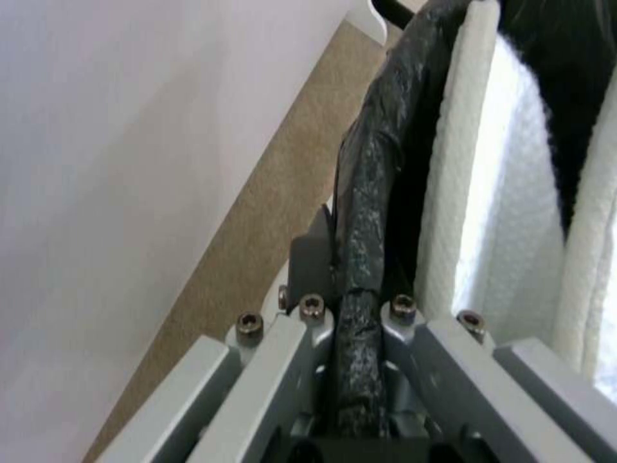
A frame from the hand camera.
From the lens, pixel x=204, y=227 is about 0.49 meters away.
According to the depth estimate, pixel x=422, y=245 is 0.13 meters from the camera.
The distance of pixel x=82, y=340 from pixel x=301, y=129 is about 0.48 meters.
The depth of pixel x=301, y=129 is 0.67 meters.
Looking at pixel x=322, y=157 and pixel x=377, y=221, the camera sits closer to pixel x=377, y=221.
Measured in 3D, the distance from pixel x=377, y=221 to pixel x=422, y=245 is 0.03 meters.
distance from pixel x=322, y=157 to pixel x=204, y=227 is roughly 0.28 meters
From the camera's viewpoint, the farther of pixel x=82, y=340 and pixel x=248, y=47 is pixel x=248, y=47.
